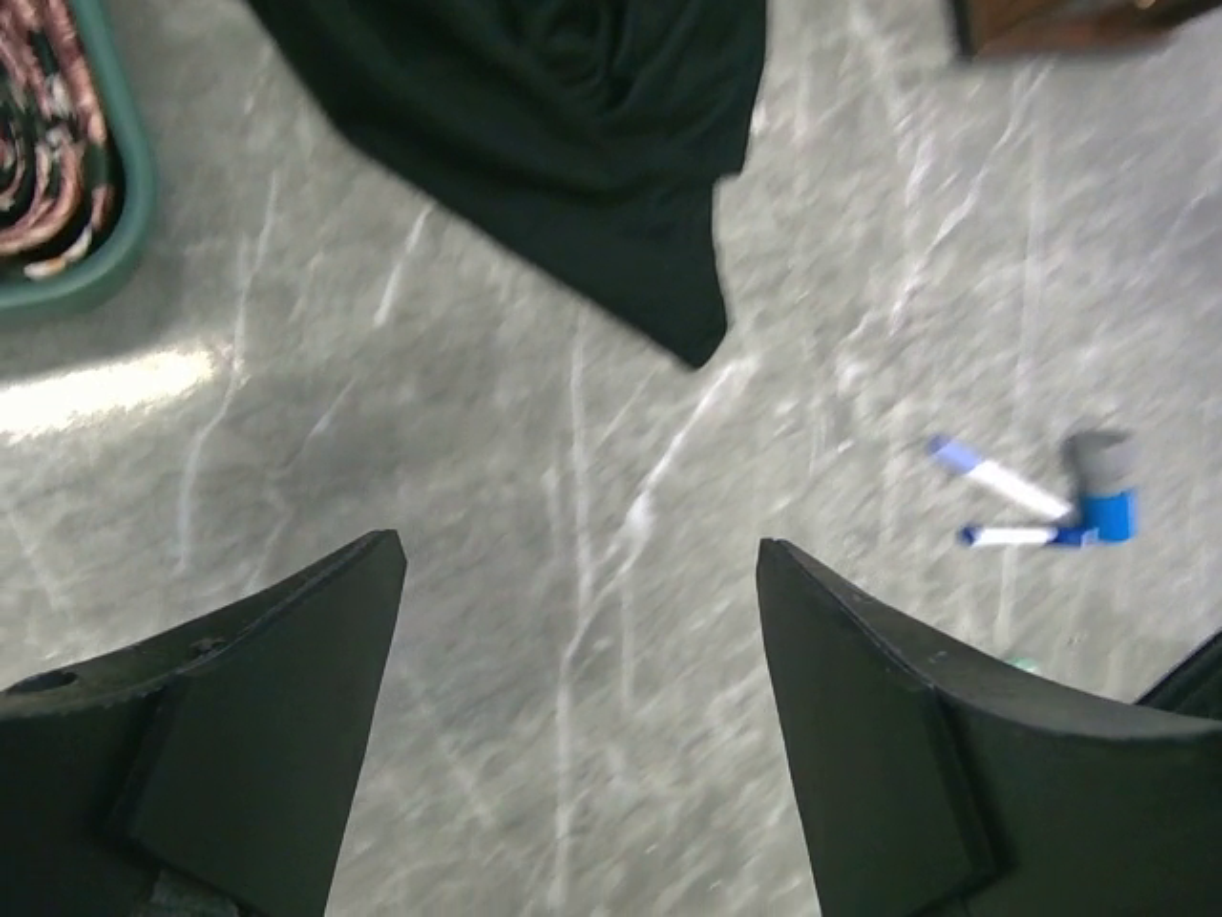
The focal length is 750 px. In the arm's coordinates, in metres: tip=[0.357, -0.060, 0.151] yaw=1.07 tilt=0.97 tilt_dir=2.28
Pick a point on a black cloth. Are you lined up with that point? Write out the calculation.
Black cloth: pixel (579, 125)
Going straight down, the gripper lands at: (418, 508)
Offset right in the image ≈ 0.043 m
Offset up in the image ≈ 0.133 m
Image right, in the arm's axes = (cos(yaw), sin(yaw)) = (cos(1.07), sin(1.07)) = (0.480, 0.877)
Image up, in the arm's axes = (-sin(yaw), cos(yaw)) = (-0.877, 0.480)
Move = offset right × image right + offset up × image up = 0.043 × (0.480, 0.877) + 0.133 × (-0.877, 0.480) = (-0.096, 0.102) m
New position = tip + move = (0.357, -0.060) + (-0.096, 0.102) = (0.261, 0.042) m
Length of the move = √((-0.096)² + 0.102²) = 0.140 m
Lined up (within 0.02 m)? 0.140 ≥ 0.02, so no
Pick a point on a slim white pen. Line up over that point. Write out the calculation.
Slim white pen: pixel (957, 457)
Going straight down, the gripper lands at: (418, 508)
Offset right in the image ≈ 0.288 m
Offset up in the image ≈ 0.023 m
Image right, in the arm's axes = (cos(yaw), sin(yaw)) = (cos(1.07), sin(1.07)) = (0.480, 0.877)
Image up, in the arm's axes = (-sin(yaw), cos(yaw)) = (-0.877, 0.480)
Move = offset right × image right + offset up × image up = 0.288 × (0.480, 0.877) + 0.023 × (-0.877, 0.480) = (0.118, 0.264) m
New position = tip + move = (0.357, -0.060) + (0.118, 0.264) = (0.475, 0.204) m
Length of the move = √(0.118² + 0.264²) = 0.289 m
Already lined up (within 0.02 m)? 0.289 ≥ 0.02, so no
